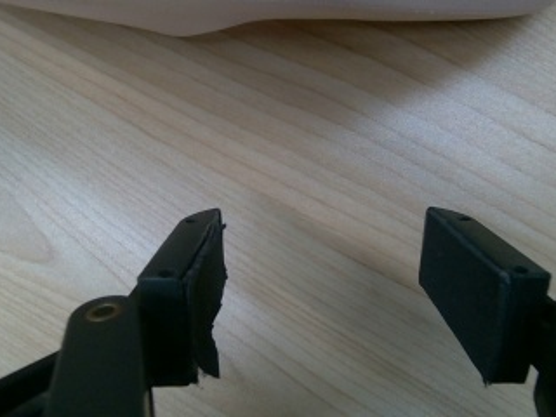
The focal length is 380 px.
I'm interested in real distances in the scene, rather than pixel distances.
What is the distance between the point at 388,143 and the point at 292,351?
0.079 metres

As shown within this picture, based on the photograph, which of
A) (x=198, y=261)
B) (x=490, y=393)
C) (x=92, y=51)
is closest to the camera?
(x=198, y=261)

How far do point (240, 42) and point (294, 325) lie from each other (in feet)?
0.335

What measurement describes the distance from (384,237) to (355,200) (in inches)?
0.63

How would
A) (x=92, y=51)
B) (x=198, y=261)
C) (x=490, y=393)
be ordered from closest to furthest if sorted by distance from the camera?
(x=198, y=261) → (x=490, y=393) → (x=92, y=51)

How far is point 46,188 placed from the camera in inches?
5.51

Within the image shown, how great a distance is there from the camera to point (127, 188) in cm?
13.7

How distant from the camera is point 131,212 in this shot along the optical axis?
0.447 feet

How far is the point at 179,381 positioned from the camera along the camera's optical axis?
72mm

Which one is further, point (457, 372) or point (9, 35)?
point (9, 35)

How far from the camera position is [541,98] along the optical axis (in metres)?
0.125

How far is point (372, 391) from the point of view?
0.125 metres

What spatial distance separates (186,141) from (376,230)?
74mm

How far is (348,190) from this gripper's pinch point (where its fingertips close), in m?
0.025

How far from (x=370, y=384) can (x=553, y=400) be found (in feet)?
0.228

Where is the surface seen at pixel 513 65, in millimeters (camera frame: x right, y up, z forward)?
(81, 50, 127)

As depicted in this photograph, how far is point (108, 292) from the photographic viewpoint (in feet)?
0.444

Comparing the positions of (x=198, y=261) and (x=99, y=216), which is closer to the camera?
(x=198, y=261)

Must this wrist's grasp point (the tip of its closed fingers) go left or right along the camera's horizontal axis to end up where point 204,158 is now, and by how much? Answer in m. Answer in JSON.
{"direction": "left", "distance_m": 0.039}

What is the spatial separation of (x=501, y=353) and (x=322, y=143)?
0.084 meters

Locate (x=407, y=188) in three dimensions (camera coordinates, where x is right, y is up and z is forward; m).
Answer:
(0.044, 0.007, 0.128)

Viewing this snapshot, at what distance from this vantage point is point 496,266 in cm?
6.7

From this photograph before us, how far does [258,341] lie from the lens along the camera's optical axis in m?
0.129

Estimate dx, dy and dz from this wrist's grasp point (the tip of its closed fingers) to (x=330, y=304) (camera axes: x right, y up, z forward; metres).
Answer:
(0.005, -0.026, 0.016)

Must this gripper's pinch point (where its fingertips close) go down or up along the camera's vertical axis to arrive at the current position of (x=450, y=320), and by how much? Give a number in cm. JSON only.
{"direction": "down", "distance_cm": 1.9}

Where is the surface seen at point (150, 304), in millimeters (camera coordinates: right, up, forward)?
(-23, -18, 69)
